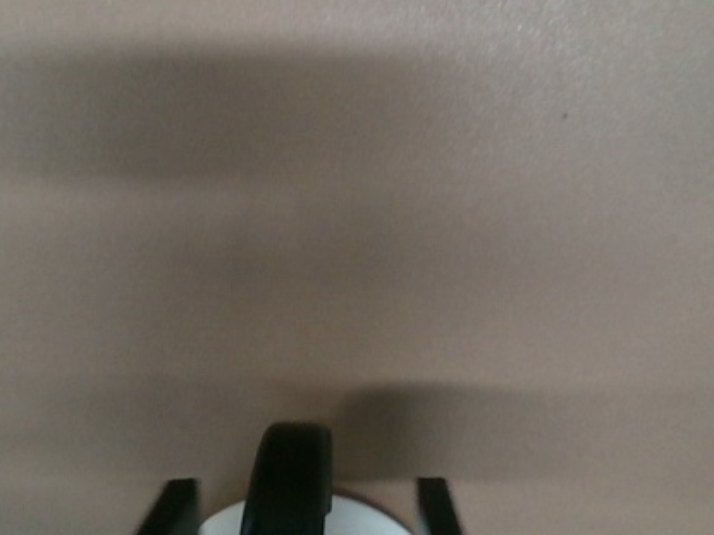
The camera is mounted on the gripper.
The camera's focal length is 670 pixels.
Question: Quick one: depth of the black loop handle near <286, 532>? Tell me briefly.
Answer: About 5.2in from the camera.

Question: Distance from camera: which is greater, the spot at pixel <83, 515> or the spot at pixel <682, 195>? Answer in a sentence.
Answer: The spot at pixel <83, 515> is more distant.

Question: In this picture, how far from the camera is the spot at pixel <217, 523>? Tell me briefly.
Answer: Approximately 7.2in.

Question: Is the spot at pixel <408, 375> nearer to the point the photo was taken from than the spot at pixel <324, 0>?
Answer: No

Question: Depth estimate for the spot at pixel <160, 422>, please. Answer in a sentence.
Answer: It's roughly 7.3in from the lens.

Question: Report the depth value at the spot at pixel <243, 200>. Answer in a sentence.
Answer: I'd estimate 6.6in.

Question: How far off is the black loop handle near <286, 532> from the spot at pixel <243, 200>? Tell me briefly.
Answer: Just about 3.1in.

